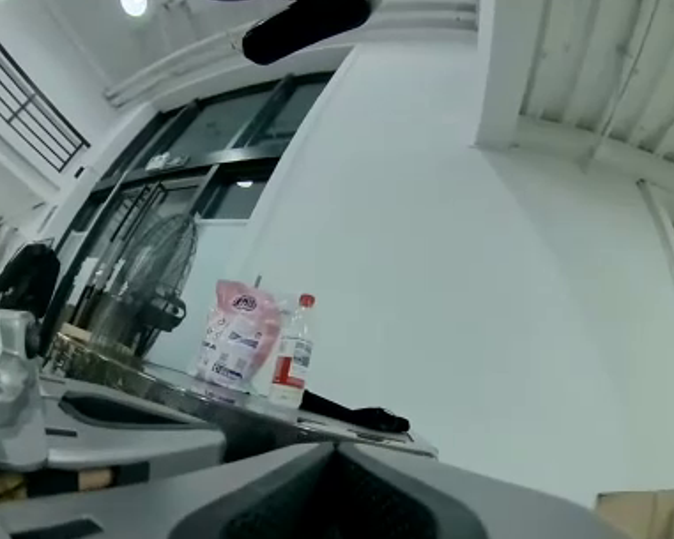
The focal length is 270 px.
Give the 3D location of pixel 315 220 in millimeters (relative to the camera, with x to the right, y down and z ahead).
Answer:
(-107, -252, 1365)

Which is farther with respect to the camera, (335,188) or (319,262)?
(335,188)

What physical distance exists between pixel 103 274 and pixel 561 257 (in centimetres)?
333.2

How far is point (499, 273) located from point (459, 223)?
0.300m

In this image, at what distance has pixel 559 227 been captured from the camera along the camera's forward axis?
3.547 ft

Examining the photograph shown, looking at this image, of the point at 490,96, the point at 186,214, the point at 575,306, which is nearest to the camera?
the point at 575,306

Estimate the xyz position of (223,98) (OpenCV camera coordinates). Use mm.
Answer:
(-1702, -2678, 3721)

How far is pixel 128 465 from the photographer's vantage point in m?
0.074

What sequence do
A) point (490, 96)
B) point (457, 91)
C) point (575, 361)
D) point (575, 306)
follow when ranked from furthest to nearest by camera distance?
point (457, 91) > point (490, 96) > point (575, 306) > point (575, 361)

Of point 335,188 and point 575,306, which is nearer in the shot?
point 575,306

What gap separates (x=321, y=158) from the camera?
162.6cm

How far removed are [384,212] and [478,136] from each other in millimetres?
757

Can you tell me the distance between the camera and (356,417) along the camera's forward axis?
392mm

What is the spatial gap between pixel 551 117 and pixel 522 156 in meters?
0.390

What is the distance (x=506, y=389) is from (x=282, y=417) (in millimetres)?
942

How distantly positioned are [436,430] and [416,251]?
2.395 ft

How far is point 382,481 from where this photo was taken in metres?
0.071

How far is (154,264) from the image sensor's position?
6.136 feet

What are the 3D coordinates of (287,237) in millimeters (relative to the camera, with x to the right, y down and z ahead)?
(-247, -162, 1344)

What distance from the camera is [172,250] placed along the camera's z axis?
1968 millimetres

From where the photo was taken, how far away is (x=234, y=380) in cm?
52.9

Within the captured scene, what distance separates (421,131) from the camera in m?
1.593

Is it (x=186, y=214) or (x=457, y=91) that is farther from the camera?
(x=186, y=214)
